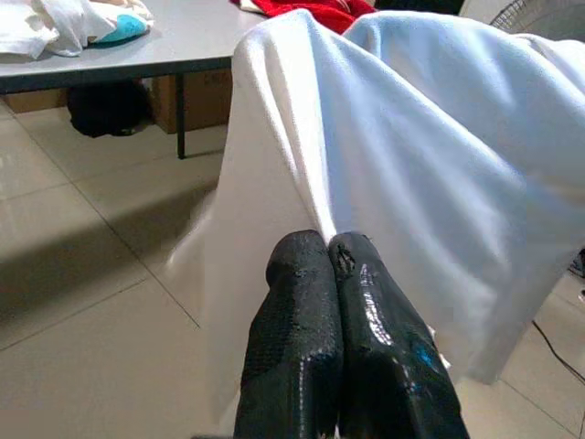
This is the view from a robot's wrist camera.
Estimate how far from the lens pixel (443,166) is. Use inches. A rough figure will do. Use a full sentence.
The depth of pixel (443,166) is 5 in.

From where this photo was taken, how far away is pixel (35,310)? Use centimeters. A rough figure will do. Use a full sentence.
The estimated depth of pixel (35,310) from the camera is 91 cm.

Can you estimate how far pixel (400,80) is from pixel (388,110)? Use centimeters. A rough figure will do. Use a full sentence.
The 3D distance between pixel (388,110) and pixel (400,80) comes to 1 cm.

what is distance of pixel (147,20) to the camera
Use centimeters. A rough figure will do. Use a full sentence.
From the lens, pixel (147,20) is about 58 cm away.

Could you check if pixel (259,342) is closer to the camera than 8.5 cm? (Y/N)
Y

